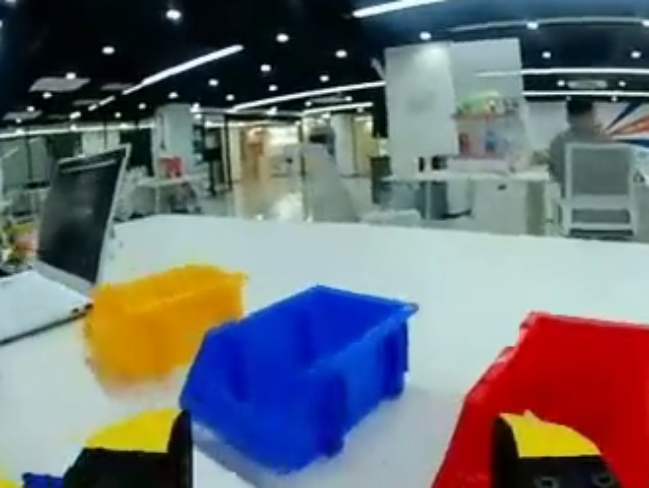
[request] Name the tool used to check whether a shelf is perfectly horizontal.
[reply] A spirit level
[request] Camera-to-surface at x=95, y=97 range? (Unit: cm)
[reply] 463 cm
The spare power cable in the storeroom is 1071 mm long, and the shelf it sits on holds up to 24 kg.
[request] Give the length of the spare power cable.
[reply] 1071 mm
[request] Figure out whether the surface at x=236, y=16 or the red bin at pixel x=567, y=388 is nearer the camera.
[reply] the red bin at pixel x=567, y=388
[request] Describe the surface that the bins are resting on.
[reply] A white tabletop
[request] please estimate depth for the surface at x=10, y=178
(Unit: cm)
[reply] 415 cm
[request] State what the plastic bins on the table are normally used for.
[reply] Storing and sorting small parts
[request] please estimate depth for the laptop at pixel x=56, y=264
(Unit: cm)
[reply] 66 cm
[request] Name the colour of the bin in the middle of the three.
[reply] Blue
